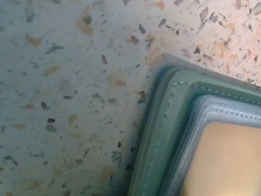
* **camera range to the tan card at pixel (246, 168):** 0.103 m
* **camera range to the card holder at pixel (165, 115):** 0.085 m
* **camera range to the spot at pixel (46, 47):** 0.068 m
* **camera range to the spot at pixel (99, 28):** 0.072 m
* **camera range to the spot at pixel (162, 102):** 0.084 m
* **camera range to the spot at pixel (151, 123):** 0.086 m
